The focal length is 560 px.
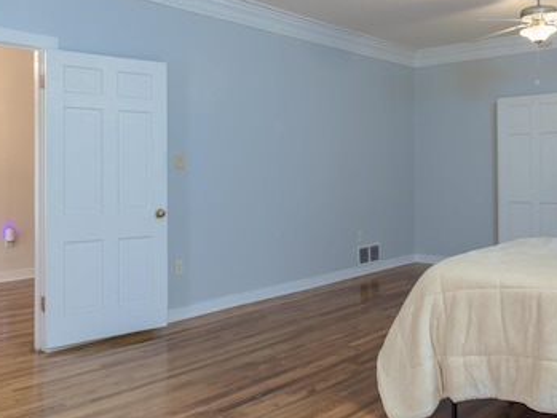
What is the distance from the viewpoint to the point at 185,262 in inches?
188

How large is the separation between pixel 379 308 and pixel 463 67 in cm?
331

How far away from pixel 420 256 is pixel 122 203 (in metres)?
4.04

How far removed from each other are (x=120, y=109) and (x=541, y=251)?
301 centimetres

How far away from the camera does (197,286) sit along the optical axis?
4871mm

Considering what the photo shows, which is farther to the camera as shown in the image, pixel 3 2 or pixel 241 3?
pixel 241 3

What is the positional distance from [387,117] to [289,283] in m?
2.36

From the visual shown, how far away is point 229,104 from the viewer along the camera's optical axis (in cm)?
501

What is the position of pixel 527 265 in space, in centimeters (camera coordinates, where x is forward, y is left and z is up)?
(247, -114, -26)

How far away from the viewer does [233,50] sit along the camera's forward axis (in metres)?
5.02

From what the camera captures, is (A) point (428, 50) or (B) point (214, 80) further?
(A) point (428, 50)

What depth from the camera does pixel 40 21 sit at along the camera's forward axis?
3942mm

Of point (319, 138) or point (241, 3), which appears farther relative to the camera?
point (319, 138)

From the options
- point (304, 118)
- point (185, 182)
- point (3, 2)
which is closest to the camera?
point (3, 2)

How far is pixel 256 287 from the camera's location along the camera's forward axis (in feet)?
17.4

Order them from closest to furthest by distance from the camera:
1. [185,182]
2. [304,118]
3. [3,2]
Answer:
[3,2]
[185,182]
[304,118]

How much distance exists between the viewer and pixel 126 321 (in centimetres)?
433

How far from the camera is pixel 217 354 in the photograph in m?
3.82

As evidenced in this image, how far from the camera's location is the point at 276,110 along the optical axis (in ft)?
17.6

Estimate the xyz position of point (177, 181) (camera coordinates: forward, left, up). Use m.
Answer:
(4.69, 0.79, 0.23)

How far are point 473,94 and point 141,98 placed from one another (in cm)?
393

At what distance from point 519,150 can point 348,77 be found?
6.71 feet

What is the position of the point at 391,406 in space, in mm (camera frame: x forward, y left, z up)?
(2632, -533, -914)
